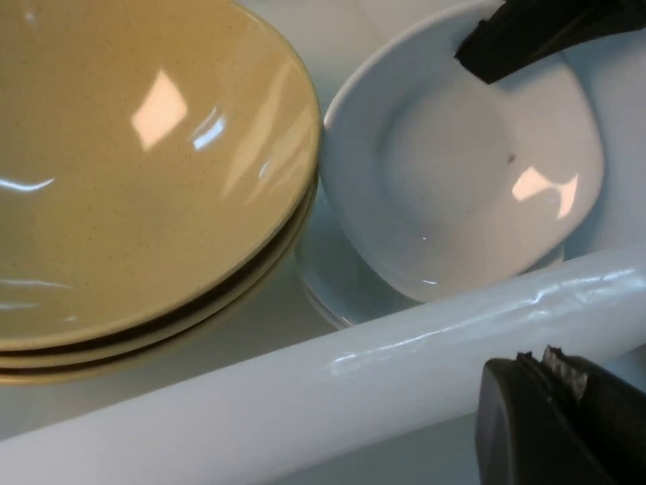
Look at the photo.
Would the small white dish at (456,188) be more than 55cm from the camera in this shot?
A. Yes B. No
B.

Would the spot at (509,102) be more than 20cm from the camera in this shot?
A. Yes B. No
A.

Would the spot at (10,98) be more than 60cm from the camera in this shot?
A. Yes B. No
B.

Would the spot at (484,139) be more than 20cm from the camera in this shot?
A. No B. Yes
B.

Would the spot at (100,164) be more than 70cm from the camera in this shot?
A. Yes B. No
B.

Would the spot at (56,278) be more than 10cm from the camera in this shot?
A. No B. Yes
B.

